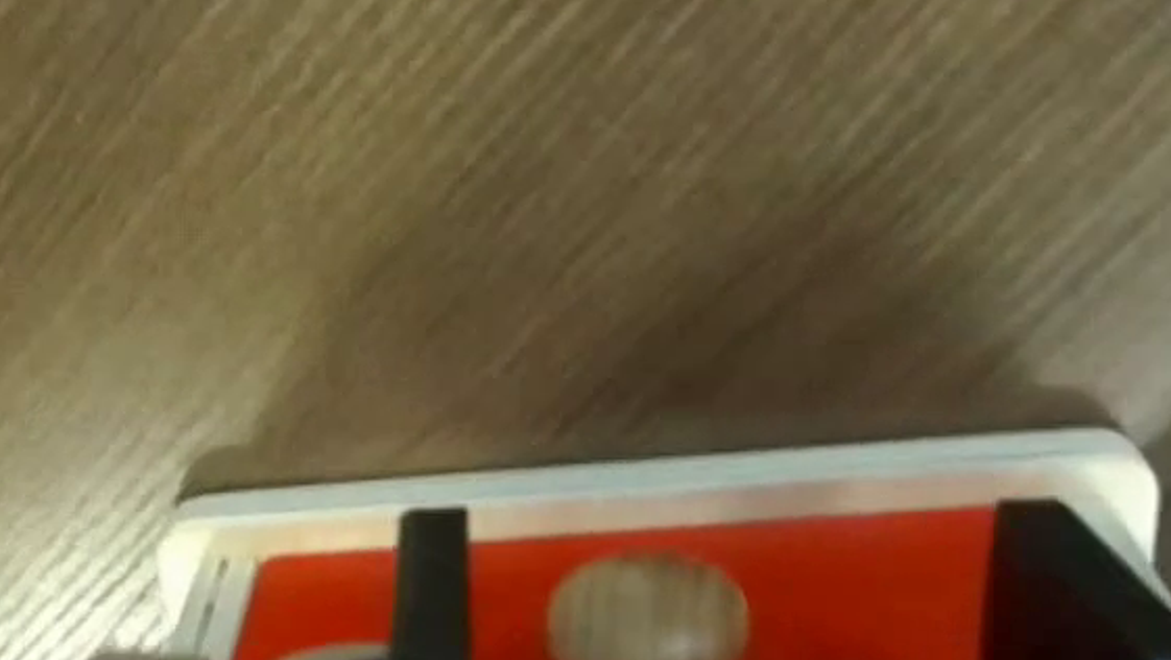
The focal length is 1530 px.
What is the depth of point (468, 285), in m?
0.21
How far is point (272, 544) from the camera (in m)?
0.22
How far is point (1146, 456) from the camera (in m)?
0.22
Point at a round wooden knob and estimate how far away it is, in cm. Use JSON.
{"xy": [646, 608], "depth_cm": 18.3}
